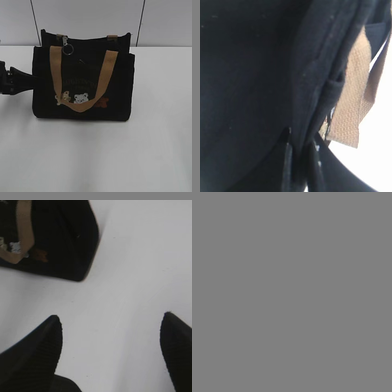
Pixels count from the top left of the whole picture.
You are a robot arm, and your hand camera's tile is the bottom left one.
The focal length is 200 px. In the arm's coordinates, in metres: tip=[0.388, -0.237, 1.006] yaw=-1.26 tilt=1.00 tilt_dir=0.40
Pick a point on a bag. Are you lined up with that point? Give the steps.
Bag: at (65, 243)
Going straight down, the gripper lands at: (129, 380)
Error right in the image ~ -0.101 m
Error up in the image ~ 0.226 m
Image right, in the arm's axes = (cos(yaw), sin(yaw)) = (cos(-1.26), sin(-1.26)) = (0.306, -0.952)
Image up, in the arm's axes = (-sin(yaw), cos(yaw)) = (0.952, 0.306)
Move = error right * image right + error up * image up = -0.101 * (0.306, -0.952) + 0.226 * (0.952, 0.306) = (0.184, 0.165) m
Target = tip + move = (0.388, -0.237) + (0.184, 0.165) = (0.572, -0.072) m
Distance to move = sqrt(0.184**2 + 0.165**2) = 0.247 m
Lined up (within 0.02 m)? 0.247 >= 0.02, so no
